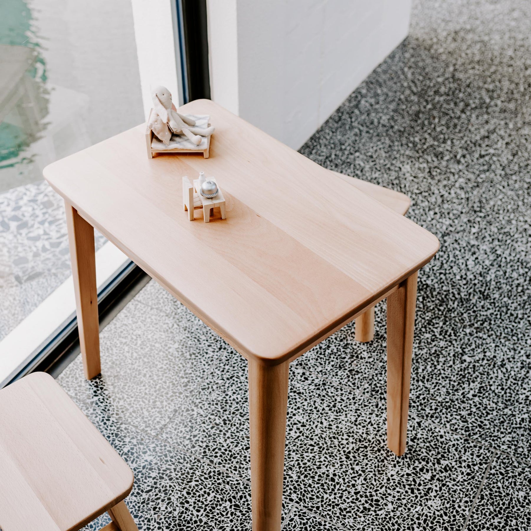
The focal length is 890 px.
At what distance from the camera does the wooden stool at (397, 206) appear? roughly 6.6 feet
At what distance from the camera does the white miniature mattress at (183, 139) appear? roughly 5.9 feet
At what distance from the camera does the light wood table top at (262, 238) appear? roughly 5.4 feet
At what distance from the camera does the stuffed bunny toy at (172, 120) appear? roughly 5.8 feet
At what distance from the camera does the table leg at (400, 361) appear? roughly 6.1 feet
